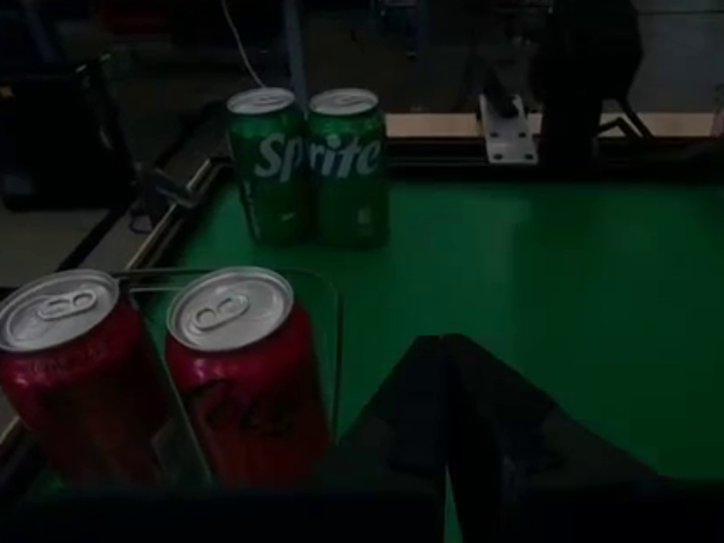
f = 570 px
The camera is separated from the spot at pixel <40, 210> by 7.5 ft.
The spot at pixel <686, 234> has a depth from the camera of 1.6 ft.
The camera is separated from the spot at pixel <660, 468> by 1.0 ft.
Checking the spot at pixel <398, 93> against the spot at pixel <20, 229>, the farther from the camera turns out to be the spot at pixel <398, 93>.
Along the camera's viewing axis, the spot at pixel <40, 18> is 8.2 ft out.
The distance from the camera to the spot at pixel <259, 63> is 9.1 ft.
